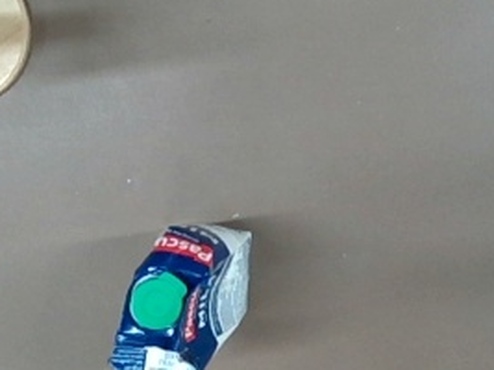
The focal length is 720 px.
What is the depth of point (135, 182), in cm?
60.9
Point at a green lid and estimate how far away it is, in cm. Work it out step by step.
Location: (158, 296)
Edges: (149, 328), (165, 273)
Size in the image = √((165 - 149)² + (328 - 273)²) = 57 px
True size ≈ 3.4 cm
Depth = focal length · true size / size in the image = 720 · 3.4 / 57 = 42.9 cm
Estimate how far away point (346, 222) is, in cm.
61.6
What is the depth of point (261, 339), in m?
0.63
